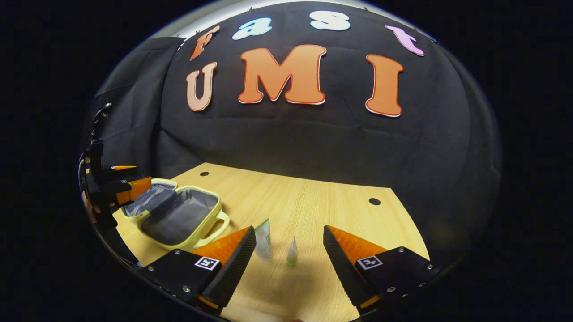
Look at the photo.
Is there a pale wooden table in view? Reply YES or NO.
YES

For this image, determine the depth of the open suitcase.
346mm

The surface at <273, 69> and the surface at <328, 97>: distance?
249mm

Depth check: is the surface at <175, 190> in front of the surface at <326, 186> from the camera's point of view? Reply YES or NO.
YES

